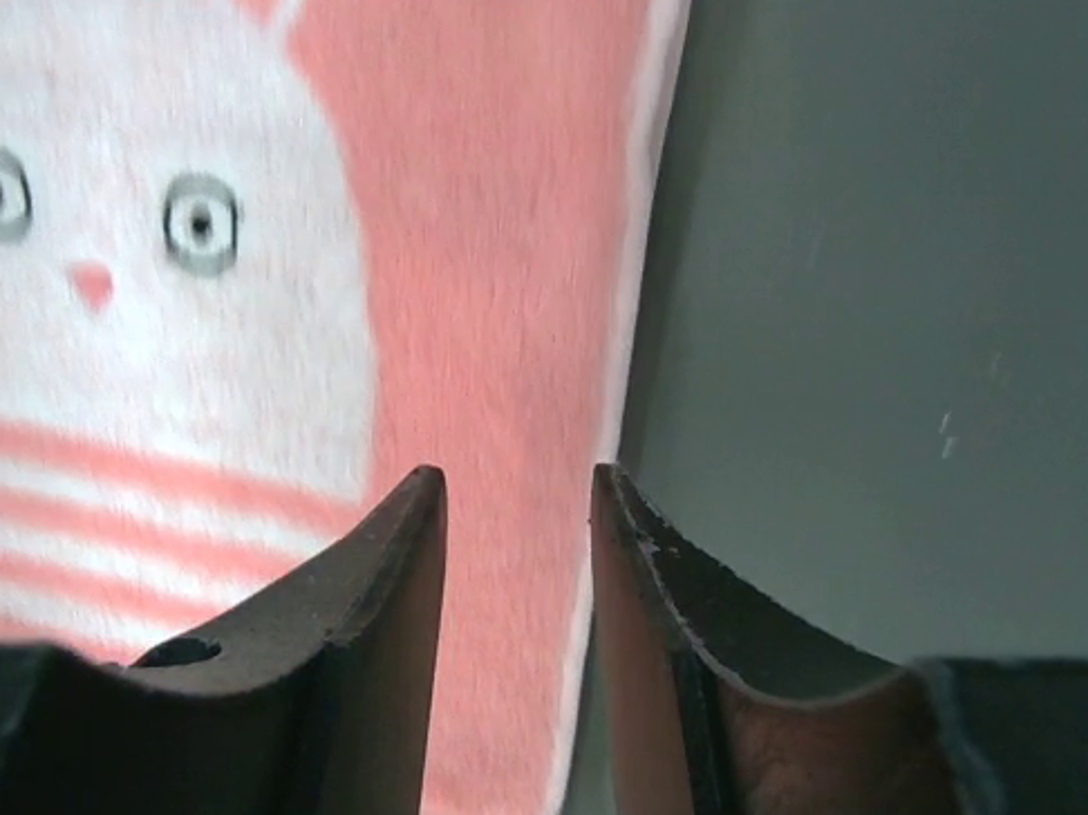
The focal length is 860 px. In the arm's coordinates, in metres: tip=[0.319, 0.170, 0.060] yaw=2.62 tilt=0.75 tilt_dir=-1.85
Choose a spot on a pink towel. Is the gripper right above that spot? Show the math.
Pink towel: pixel (242, 135)
Going straight down, the gripper lands at: (572, 441)
Offset right in the image ≈ -0.075 m
Offset up in the image ≈ 0.068 m
Image right, in the arm's axes = (cos(yaw), sin(yaw)) = (cos(2.62), sin(2.62)) = (-0.867, 0.498)
Image up, in the arm's axes = (-sin(yaw), cos(yaw)) = (-0.498, -0.867)
Move = offset right × image right + offset up × image up = -0.075 × (-0.867, 0.498) + 0.068 × (-0.498, -0.867) = (0.031, -0.096) m
Target = tip + move = (0.319, 0.170) + (0.031, -0.096) = (0.350, 0.074) m
Distance to move = √(0.031² + (-0.096)²) = 0.101 m
Lined up (within 0.02 m)? 0.101 ≥ 0.02, so no
